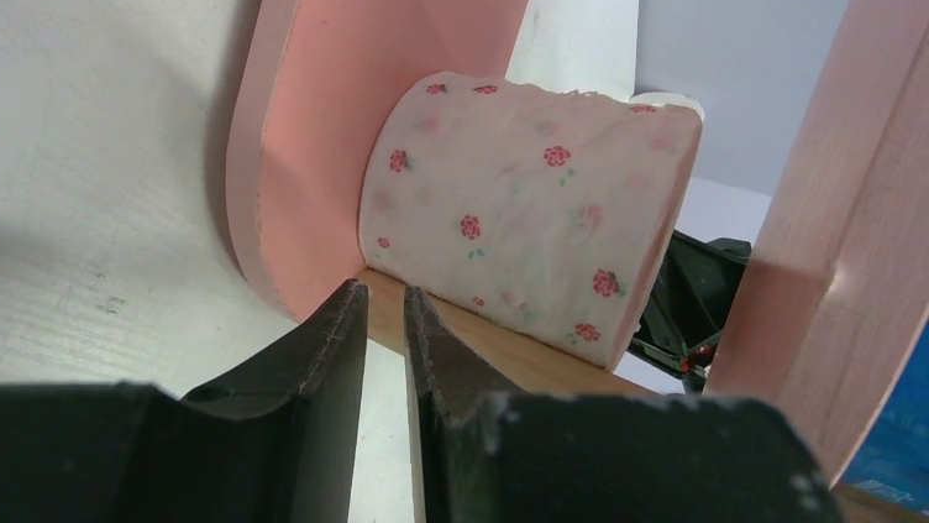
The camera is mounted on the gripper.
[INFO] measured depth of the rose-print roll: 20.0 cm.
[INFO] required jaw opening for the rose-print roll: 11.9 cm.
